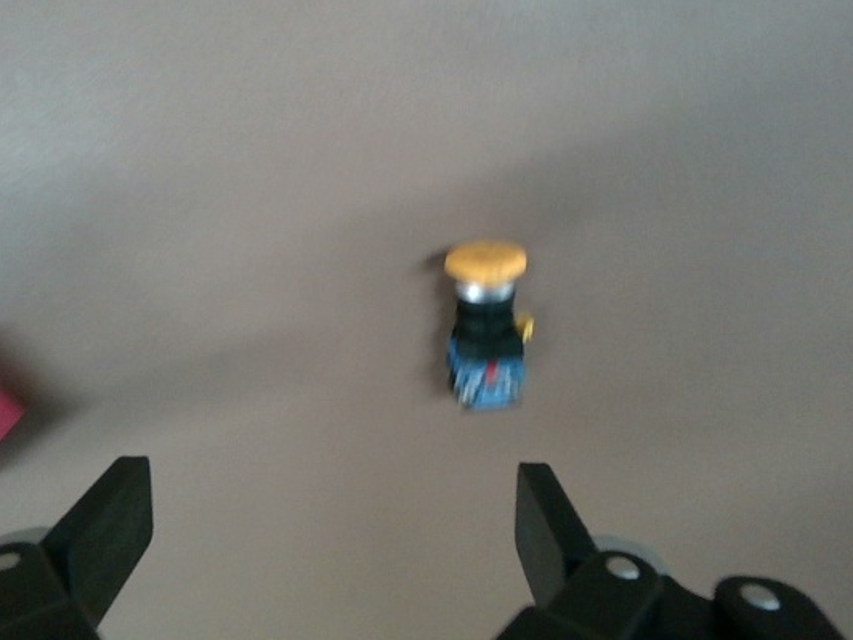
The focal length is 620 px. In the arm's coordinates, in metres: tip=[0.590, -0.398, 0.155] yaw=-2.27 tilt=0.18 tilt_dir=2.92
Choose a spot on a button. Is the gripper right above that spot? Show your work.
Button: at (485, 328)
Where the gripper would land: (326, 304)
Offset right in the picture ~ 0.077 m
Offset up in the picture ~ -0.007 m
Picture right, in the arm's axes = (cos(yaw), sin(yaw)) = (cos(-2.27), sin(-2.27)) = (-0.644, -0.765)
Picture up, in the arm's axes = (-sin(yaw), cos(yaw)) = (0.765, -0.644)
Move = offset right * picture right + offset up * picture up = 0.077 * (-0.644, -0.765) + (-0.007) * (0.765, -0.644) = (-0.055, -0.054) m
Goal = tip + move = (0.590, -0.398) + (-0.055, -0.054) = (0.535, -0.452) m
Distance to move = sqrt((-0.055)**2 + (-0.054)**2) = 0.077 m
Lined up (within 0.02 m)? 0.077 >= 0.02, so no
